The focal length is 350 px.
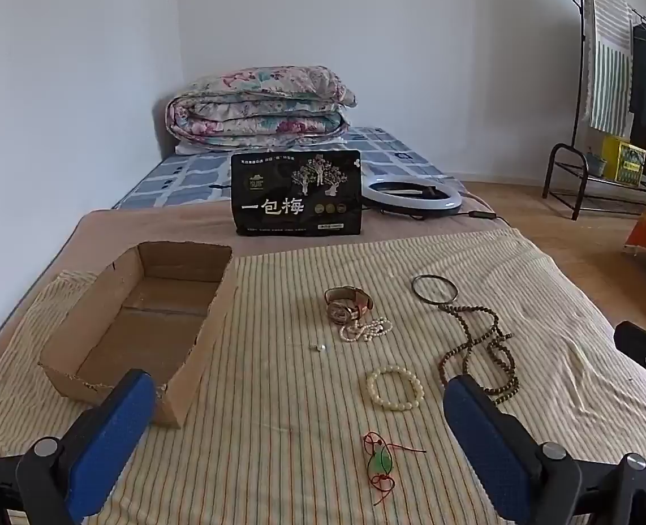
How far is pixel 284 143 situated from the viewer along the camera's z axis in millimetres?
1315

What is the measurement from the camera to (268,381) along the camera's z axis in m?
0.350

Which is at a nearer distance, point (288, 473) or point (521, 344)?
point (288, 473)

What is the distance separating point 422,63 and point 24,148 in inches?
71.28

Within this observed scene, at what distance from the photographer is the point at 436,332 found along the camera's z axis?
41.8 centimetres

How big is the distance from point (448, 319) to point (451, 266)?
0.131m

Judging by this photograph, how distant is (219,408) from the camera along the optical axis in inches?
12.52

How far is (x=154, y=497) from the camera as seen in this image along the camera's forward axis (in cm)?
22.4

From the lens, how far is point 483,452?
3.04 inches

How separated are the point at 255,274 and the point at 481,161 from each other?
1.895 metres

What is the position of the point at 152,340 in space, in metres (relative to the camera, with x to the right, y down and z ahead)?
(-0.207, 0.095, 0.383)

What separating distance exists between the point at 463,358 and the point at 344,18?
1.719m

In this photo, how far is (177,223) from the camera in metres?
0.680

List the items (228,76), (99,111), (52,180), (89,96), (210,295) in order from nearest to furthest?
(210,295), (52,180), (89,96), (99,111), (228,76)

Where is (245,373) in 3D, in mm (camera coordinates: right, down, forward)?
(-83, 120, 359)

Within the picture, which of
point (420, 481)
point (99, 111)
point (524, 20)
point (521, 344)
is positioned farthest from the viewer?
point (524, 20)

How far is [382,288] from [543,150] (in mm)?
2139

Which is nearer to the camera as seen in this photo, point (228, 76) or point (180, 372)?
point (180, 372)

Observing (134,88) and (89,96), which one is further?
(134,88)

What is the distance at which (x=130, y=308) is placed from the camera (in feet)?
1.412

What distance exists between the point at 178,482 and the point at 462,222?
2.257 feet

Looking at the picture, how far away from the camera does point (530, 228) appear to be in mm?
1483

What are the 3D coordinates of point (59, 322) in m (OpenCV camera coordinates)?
(-0.381, 0.084, 0.397)
